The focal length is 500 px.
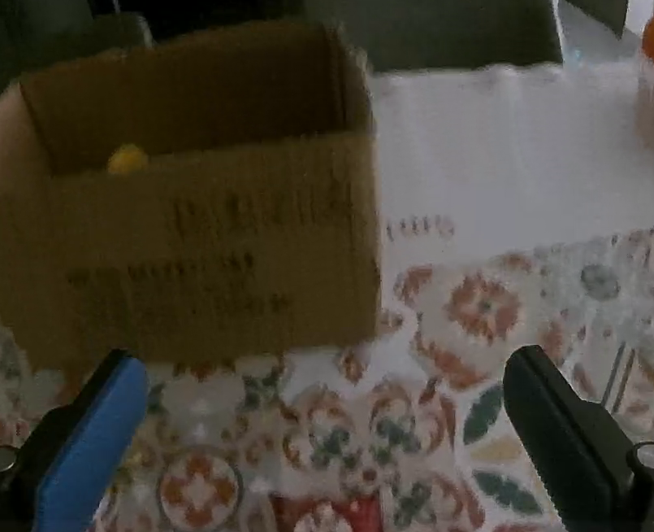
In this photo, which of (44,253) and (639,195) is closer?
(44,253)

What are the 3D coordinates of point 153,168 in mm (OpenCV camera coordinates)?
(-72, -39, 196)

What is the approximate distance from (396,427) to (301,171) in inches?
5.87

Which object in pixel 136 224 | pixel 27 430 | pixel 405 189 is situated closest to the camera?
pixel 136 224

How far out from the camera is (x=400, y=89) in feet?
1.710

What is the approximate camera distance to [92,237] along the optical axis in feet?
0.719

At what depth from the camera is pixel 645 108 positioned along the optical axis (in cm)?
43.9

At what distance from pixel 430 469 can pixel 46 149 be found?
340 mm

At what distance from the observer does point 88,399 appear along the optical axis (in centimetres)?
9.2

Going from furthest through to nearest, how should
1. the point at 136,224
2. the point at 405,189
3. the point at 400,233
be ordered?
the point at 405,189, the point at 400,233, the point at 136,224

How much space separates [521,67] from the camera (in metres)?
0.594

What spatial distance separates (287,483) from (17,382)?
0.203m

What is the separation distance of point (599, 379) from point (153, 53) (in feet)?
1.145

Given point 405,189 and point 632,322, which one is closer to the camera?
point 632,322

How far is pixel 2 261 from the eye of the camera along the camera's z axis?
0.227m

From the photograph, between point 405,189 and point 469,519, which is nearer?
point 469,519

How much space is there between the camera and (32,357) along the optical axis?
0.966 ft

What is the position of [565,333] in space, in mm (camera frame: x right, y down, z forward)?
(151, 45, 291)

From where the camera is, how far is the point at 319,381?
28.9cm

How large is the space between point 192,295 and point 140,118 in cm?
15.0

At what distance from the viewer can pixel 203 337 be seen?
284 mm

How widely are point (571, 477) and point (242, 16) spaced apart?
1.563 metres

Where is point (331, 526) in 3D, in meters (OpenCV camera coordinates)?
(0.002, 0.123, 0.213)
